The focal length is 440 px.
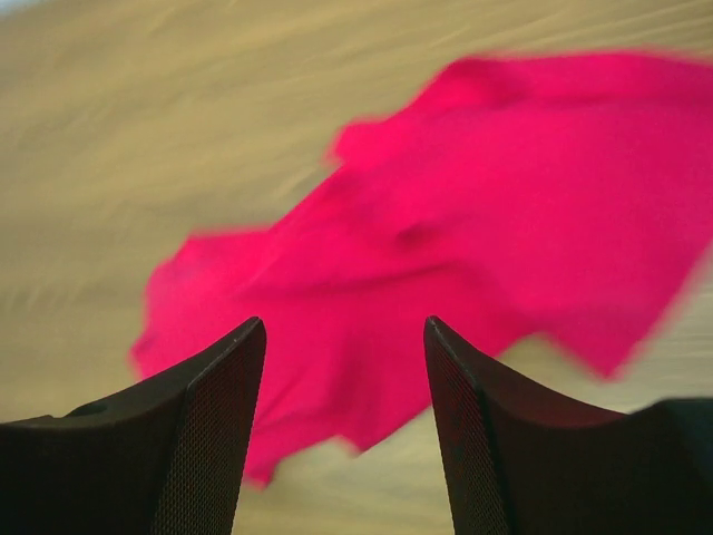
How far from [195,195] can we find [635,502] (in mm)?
378

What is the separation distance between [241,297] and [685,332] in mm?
277

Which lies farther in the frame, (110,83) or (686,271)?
(110,83)

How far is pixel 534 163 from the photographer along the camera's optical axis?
0.24m

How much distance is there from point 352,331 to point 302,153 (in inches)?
5.61

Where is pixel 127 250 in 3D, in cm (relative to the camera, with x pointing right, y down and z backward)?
(-21.1, -1.8, -39.5)

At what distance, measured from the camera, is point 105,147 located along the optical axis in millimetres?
408

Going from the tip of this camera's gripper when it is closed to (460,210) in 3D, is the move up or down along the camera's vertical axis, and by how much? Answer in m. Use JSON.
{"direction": "up", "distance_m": 0.054}

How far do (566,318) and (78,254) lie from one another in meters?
0.42

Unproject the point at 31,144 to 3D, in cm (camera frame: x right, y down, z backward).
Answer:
(-33.7, -12.9, -44.5)

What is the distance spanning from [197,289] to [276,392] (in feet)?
0.31

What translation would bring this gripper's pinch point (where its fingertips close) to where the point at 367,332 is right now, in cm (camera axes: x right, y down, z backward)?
(1.1, 2.3, -14.5)

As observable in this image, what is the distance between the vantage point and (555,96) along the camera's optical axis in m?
0.25

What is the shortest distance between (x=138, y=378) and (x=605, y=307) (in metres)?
0.37

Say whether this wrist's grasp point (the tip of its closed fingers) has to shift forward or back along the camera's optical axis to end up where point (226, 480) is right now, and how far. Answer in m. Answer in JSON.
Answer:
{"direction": "back", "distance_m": 0.043}

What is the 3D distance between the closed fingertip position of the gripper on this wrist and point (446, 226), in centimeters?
12.8

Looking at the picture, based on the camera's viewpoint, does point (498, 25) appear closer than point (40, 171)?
Yes

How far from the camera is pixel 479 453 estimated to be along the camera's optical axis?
0.264ft

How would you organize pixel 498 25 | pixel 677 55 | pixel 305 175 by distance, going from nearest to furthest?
pixel 677 55, pixel 498 25, pixel 305 175

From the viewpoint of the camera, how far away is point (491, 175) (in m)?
0.25

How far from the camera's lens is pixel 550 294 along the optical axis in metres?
0.23

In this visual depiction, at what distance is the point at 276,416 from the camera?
0.30m

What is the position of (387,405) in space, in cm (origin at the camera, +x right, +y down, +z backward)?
(1.9, 9.2, -29.7)

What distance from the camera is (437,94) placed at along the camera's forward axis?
11.50 inches

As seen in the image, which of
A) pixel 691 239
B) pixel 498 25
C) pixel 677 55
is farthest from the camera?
pixel 498 25

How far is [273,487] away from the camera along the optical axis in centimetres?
33.6
